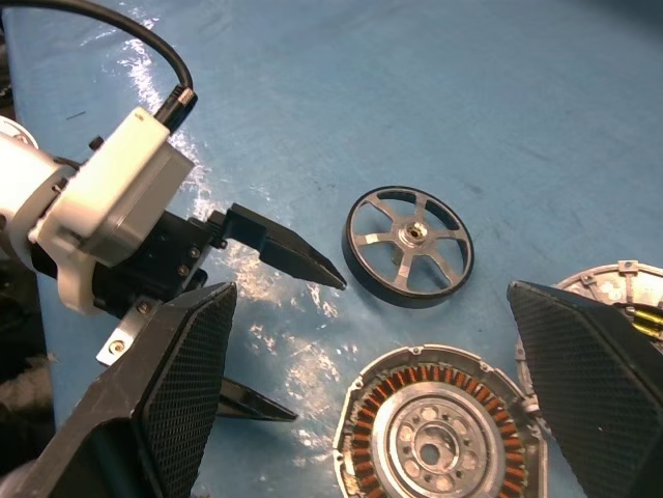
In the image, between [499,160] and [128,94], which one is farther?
[128,94]

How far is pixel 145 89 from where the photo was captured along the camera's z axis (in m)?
0.39

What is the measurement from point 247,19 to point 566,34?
1.118 ft

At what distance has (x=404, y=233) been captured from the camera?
255 mm

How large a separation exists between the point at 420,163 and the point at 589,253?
0.442ft

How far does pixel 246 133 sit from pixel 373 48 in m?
0.17

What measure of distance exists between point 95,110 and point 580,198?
42.0 centimetres

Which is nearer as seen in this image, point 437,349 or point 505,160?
point 437,349

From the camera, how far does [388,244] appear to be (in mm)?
287

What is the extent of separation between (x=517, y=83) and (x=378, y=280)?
261 millimetres

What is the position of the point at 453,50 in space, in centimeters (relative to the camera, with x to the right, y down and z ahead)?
(12.7, -20.2, 40.9)

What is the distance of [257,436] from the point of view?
0.23 m

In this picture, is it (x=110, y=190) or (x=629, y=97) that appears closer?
(x=110, y=190)

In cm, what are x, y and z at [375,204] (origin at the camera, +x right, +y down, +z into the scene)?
(3.2, -3.0, 26.6)

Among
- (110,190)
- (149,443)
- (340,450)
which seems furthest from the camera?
(340,450)

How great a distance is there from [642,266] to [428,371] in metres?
0.11

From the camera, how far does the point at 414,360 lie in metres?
0.22

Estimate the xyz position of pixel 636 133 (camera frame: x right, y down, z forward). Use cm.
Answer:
(25.1, -9.6, 33.1)

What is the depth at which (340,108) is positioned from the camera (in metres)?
0.37

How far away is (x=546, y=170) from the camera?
1.027 ft

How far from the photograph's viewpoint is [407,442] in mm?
195

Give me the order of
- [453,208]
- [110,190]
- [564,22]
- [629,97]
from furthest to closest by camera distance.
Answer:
[564,22] → [629,97] → [453,208] → [110,190]

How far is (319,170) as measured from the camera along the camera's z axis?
329 millimetres
